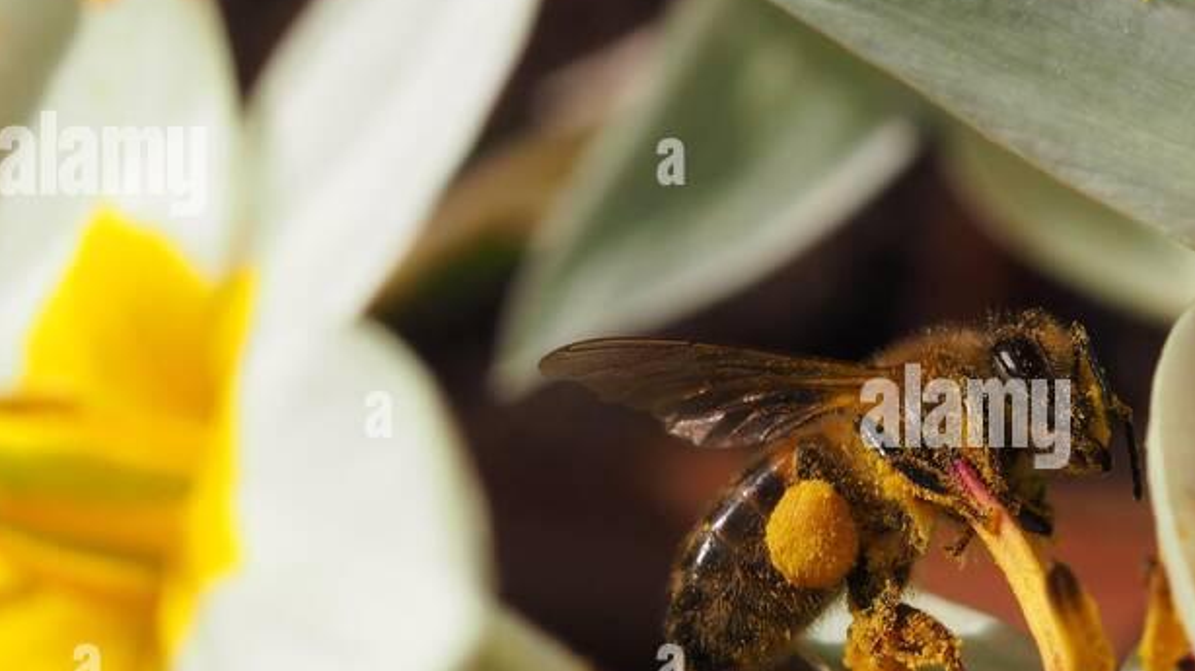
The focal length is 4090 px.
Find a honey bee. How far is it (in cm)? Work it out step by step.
Pixel: (857, 475)
Endpoints: (686, 541), (1131, 409)
Size in pixels = sqrt((1131 - 686)**2 + (541 - 409)**2) = 464 px
Real size ~ 1.3 cm
Depth = focal length * real size / size in pixels = 4090 * 1.3 / 464 = 11.5 cm
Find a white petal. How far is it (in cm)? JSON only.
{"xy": [1085, 76], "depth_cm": 10.0}
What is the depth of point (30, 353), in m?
0.098
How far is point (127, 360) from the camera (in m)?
0.097
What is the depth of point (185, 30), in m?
0.096
